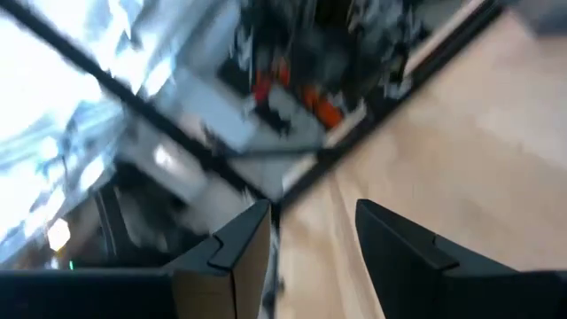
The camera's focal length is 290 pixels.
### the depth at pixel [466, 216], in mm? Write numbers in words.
Three hundred sixteen millimetres

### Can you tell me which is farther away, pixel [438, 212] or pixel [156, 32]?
Pixel [156, 32]

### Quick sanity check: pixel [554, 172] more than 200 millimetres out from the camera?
Yes

